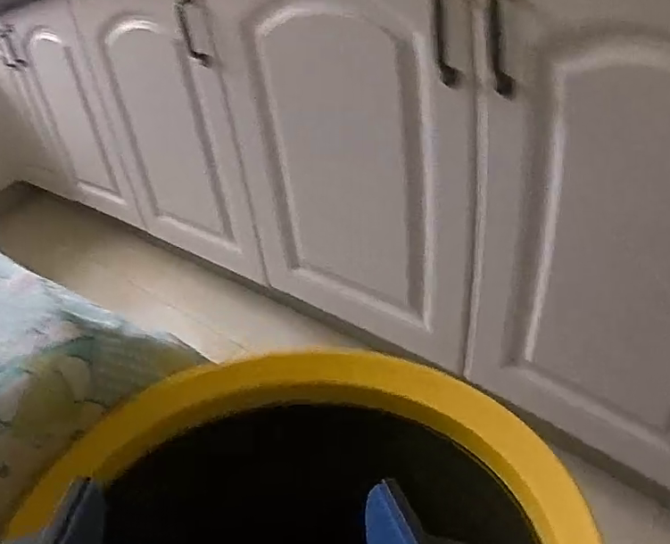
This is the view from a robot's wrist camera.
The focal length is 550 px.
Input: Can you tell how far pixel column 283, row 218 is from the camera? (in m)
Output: The camera is 0.866 m from pixel column 283, row 218.
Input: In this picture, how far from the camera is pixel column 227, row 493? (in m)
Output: Around 0.301 m.
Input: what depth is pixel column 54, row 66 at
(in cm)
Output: Looks like 106.2 cm.
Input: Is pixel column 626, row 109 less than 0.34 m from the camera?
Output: no
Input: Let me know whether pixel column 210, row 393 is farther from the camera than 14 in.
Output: no
